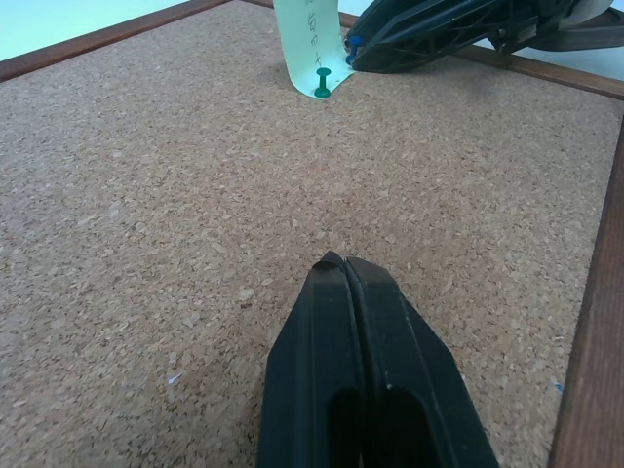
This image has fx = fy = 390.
Need the farther of the point at (3,203) and the point at (546,362) from the camera.
(A) the point at (546,362)
(B) the point at (3,203)
B
Which of these is closer to the viewer: the point at (152,415) or the point at (64,212)?
(A) the point at (152,415)
(B) the point at (64,212)
A
Tell me the distance from the camera to the point at (141,360).
(A) 18.0 centimetres
(B) 12.9 centimetres
(C) 9.2 centimetres
C
